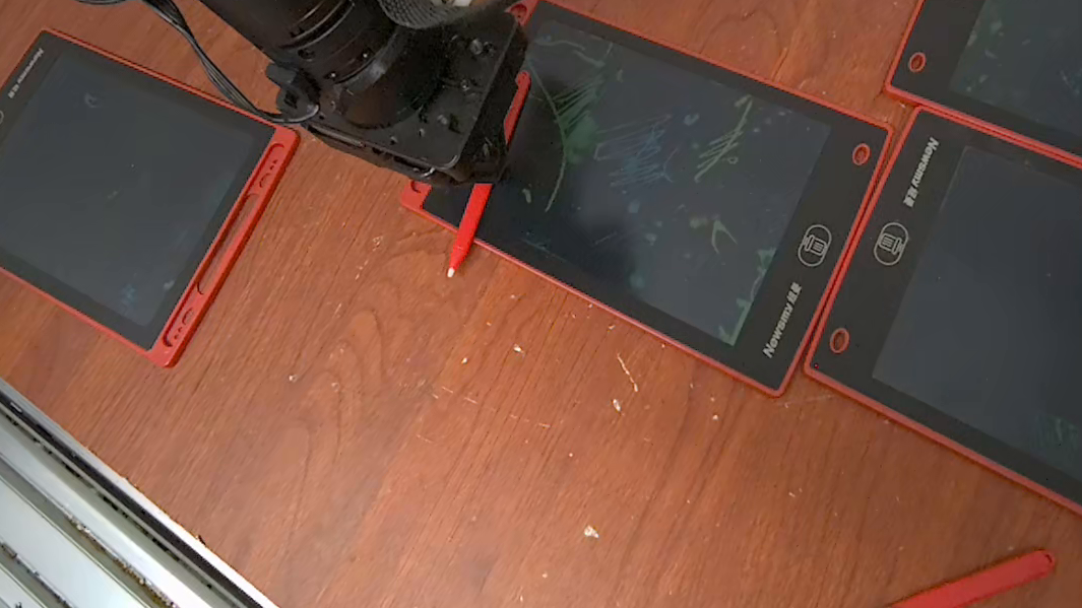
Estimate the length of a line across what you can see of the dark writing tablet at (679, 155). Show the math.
Real span ≈ 13.5 cm
Opposite edges: (620, 313), (714, 65)
Span in the image = √((714 − 620)² + (313 − 65)²) = 265 px
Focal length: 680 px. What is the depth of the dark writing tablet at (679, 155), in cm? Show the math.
Depth = focal length × real span / span in the image = 680 × 13.5 / 265 = 34.6 cm
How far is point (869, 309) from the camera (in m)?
0.319
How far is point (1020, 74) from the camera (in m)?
0.340
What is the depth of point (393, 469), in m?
0.331
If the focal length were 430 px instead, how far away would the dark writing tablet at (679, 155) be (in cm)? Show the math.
Depth = focal length × real span / span in the image = 430 × 13.5 / 265 = 21.9 cm
